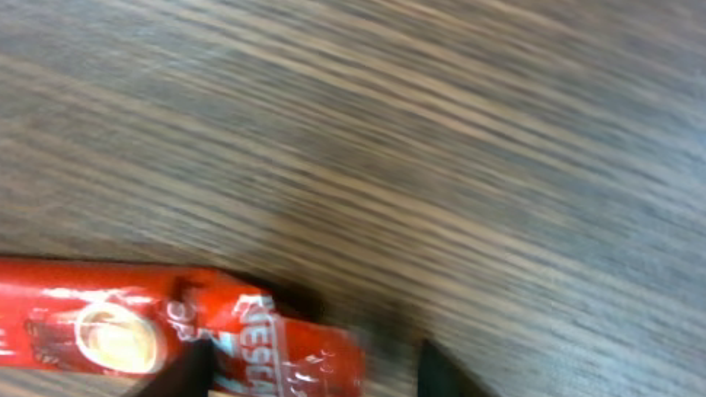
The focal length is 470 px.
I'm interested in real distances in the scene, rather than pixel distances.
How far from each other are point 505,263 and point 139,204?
2.72 inches

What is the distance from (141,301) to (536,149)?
0.07m

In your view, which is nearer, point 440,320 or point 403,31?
point 403,31

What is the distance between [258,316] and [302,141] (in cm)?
3.2

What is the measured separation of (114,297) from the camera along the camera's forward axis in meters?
0.09

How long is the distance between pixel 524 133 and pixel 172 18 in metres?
0.06

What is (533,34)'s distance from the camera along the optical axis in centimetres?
7.0

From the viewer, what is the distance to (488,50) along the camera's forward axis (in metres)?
0.07

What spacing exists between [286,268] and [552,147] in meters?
0.05

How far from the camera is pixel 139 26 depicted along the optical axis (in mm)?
73

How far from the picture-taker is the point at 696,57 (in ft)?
0.23

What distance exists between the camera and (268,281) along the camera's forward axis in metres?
0.09

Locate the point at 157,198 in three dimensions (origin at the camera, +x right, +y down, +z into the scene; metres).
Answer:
(-0.037, 0.000, 0.087)

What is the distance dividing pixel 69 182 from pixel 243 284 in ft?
0.13

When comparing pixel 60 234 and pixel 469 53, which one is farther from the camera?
pixel 60 234

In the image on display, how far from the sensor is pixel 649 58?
0.233ft

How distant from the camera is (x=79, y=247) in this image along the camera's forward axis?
3.67 inches

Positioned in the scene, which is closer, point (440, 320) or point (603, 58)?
point (603, 58)

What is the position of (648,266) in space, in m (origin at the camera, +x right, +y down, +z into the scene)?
(0.051, 0.012, 0.086)

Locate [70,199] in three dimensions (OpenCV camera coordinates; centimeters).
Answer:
(-5.6, 0.0, 8.8)

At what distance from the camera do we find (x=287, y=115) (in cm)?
7.8
